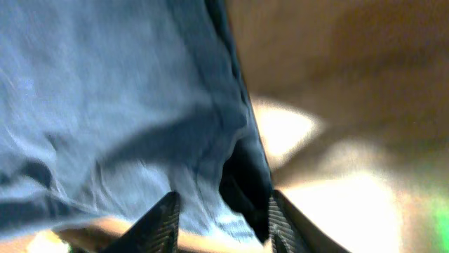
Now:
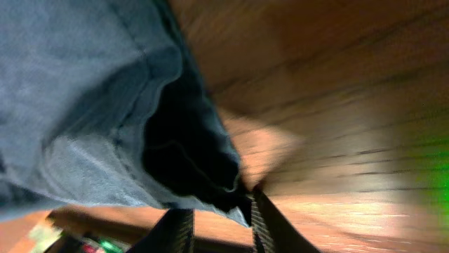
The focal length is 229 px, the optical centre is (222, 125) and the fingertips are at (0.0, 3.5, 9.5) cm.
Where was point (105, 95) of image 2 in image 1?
[172, 133]
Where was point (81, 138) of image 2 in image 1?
[152, 163]
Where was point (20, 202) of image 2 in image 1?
[55, 215]
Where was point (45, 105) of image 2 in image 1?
[110, 134]
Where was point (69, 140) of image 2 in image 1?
[139, 164]
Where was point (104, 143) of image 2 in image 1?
[183, 169]
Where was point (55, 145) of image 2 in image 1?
[119, 168]
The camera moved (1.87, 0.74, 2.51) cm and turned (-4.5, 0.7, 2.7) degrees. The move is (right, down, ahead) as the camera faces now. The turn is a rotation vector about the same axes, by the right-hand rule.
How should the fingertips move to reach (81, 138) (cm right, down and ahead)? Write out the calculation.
Same point in image 1: (152, 163)
Lens distortion: small
With the camera's turn undone = (152, 163) rotated by (4.5, -0.7, -2.7) degrees = (151, 148)
Parallax in x = 151 - 81 = 70 px
Pixels from centre = 151 - 222 = -71 px
Depth = (focal length * move right - pixels from centre * move ahead) / parallax = (229 * 1.87 - (-71) * 2.51) / 70 = (428.23 - (-178.21)) / 70 = 606.44 / 70 = 8.7 cm
Right of the camera = (x - centre x) * depth / focal length = (81 - 222) * 8.7 / 229 = -5.4 cm
Down from the camera = (y - centre y) * depth / focal length = (138 - 125) * 8.7 / 229 = 0.5 cm
From the fingertips = (right, down, depth) - fingertips = (-5.4, 0.5, 8.7) - (0.0, 3.5, 9.5) = (-5.4, -3.0, -0.8) cm
Would the fingertips close on that exact spot? no
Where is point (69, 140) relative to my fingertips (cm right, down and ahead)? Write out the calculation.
Same point in image 1: (139, 164)
Lens distortion: small
With the camera's turn undone = (139, 164) rotated by (4.5, -0.7, -2.7) degrees = (138, 150)
Parallax in x = 138 - 69 = 69 px
Pixels from centre = 138 - 222 = -84 px
Depth = (focal length * move right - pixels from centre * move ahead) / parallax = (229 * 1.87 - (-84) * 2.51) / 69 = (428.23 - (-210.84)) / 69 = 639.07 / 69 = 9.3 cm
Right of the camera = (x - centre x) * depth / focal length = (69 - 222) * 9.3 / 229 = -6.2 cm
Down from the camera = (y - centre y) * depth / focal length = (140 - 125) * 9.3 / 229 = 0.6 cm
From the fingertips = (right, down, depth) - fingertips = (-6.2, 0.6, 9.3) - (0.0, 3.5, 9.5) = (-6.2, -2.9, -0.2) cm
Would the fingertips close on that exact spot? no
